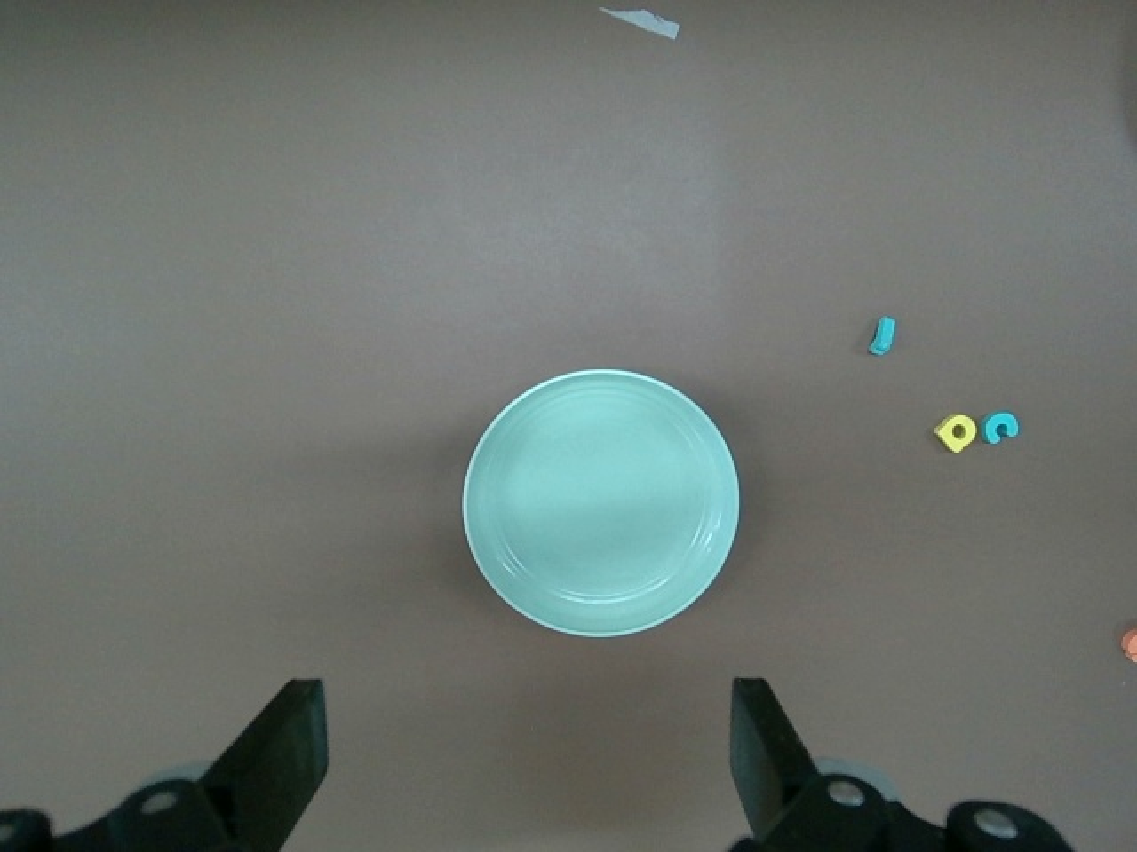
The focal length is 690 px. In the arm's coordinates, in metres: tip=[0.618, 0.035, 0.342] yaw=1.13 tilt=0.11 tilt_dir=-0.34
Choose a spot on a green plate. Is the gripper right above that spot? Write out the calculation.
Green plate: pixel (601, 496)
Spot straight below the gripper: (554, 428)
Error right in the image ≈ 0.033 m
Error up in the image ≈ -0.052 m
Image right, in the arm's axes = (cos(yaw), sin(yaw)) = (cos(1.13), sin(1.13)) = (0.427, 0.904)
Image up, in the arm's axes = (-sin(yaw), cos(yaw)) = (-0.904, 0.427)
Move = error right × image right + error up × image up = 0.033 × (0.427, 0.904) + (-0.052) × (-0.904, 0.427) = (0.061, 0.008) m
Goal = tip + move = (0.618, 0.035) + (0.061, 0.008) = (0.679, 0.043) m
Distance to move = √(0.061² + 0.008²) = 0.062 m
Lined up (within 0.02 m)? 0.062 ≥ 0.02, so no
